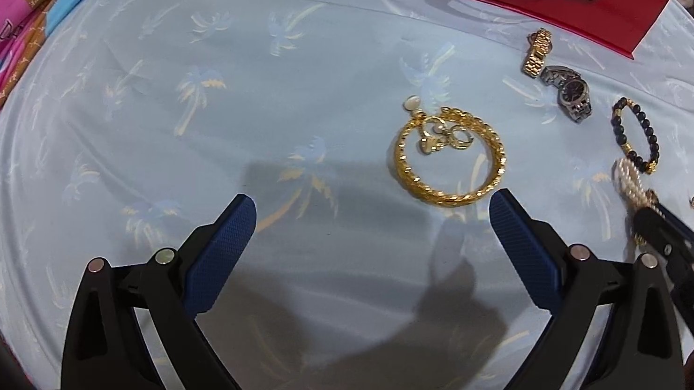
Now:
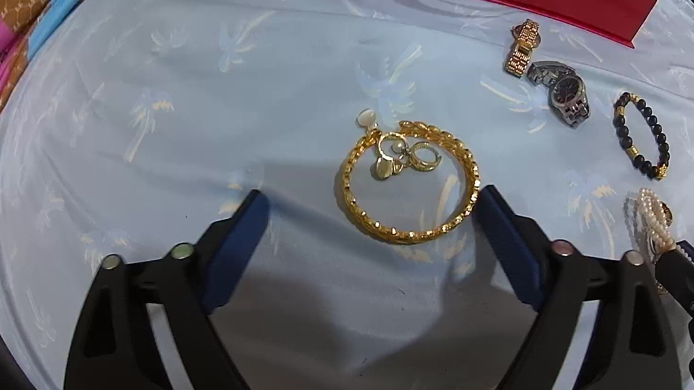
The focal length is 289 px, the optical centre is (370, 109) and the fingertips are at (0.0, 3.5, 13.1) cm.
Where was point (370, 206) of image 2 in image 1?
[420, 174]
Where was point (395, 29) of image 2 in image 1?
[431, 29]
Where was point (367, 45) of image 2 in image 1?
[409, 41]
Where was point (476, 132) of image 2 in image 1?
[500, 121]
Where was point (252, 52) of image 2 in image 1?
[303, 39]
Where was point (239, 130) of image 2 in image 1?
[297, 109]
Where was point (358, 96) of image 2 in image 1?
[404, 85]
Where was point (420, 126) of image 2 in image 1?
[457, 112]
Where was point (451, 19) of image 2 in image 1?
[477, 23]
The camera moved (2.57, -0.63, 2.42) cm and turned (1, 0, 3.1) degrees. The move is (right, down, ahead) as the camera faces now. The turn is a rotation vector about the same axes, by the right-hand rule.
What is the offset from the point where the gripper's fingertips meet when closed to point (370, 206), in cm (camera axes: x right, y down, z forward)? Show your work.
In image 1: (420, 174)
Lens distortion: small
With the camera's turn undone = (420, 174) rotated by (-1, 0, -3.1) degrees = (424, 177)
Disparity in x = 424 − 370 = 54 px
Pixels from centre = 424 − 370 = 54 px
Depth = (focal length × move right − pixels from centre × move ahead) ÷ disparity = (289 × 2.57 − 54 × 2.42) ÷ 54 = (742.73 − 130.68) ÷ 54 = 612.05 ÷ 54 = 11.3 cm
Right of the camera = (x − centre x) × depth ÷ focal length = (370 − 370) × 11.3 ÷ 289 = 0.0 cm
Down from the camera = (y − centre y) × depth ÷ focal length = (206 − 109) × 11.3 ÷ 289 = 3.8 cm
Offset = (right, down, depth) − fingertips = (0.0, 3.8, 11.3) − (0.0, 3.5, 13.1) = (0.0, 0.3, -1.8) cm
Between the fingers? yes
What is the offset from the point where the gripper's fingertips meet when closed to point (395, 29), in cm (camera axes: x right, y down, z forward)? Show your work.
In image 1: (431, 29)
Lens distortion: too large to triangulate
Depth ≈ 17.3 cm
Right of the camera ≈ 1.6 cm
Down from the camera ≈ -4.9 cm
Offset = (right, down, depth) − fingertips = (1.6, -4.9, 17.3) − (0.0, 3.5, 13.1) = (1.6, -8.4, 4.2) cm
Between the fingers? no
